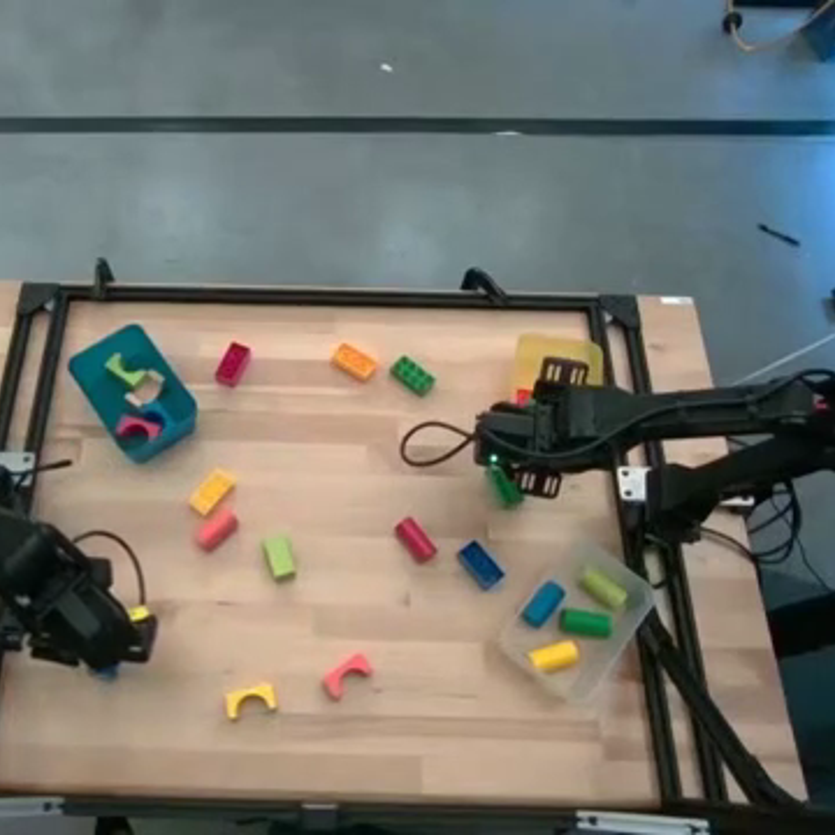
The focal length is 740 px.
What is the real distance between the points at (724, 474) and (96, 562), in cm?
73.9
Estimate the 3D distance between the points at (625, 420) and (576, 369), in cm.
17.9
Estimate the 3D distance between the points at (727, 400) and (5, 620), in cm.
80.4
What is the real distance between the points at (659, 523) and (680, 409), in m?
0.26
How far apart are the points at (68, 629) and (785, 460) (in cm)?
75.1
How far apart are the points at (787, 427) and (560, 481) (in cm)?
30.4
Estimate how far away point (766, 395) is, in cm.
69.4
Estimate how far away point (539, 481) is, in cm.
95.2
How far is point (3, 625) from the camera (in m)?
0.84
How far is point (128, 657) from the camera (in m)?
0.82
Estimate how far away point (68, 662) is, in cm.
88.6
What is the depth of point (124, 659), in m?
0.82
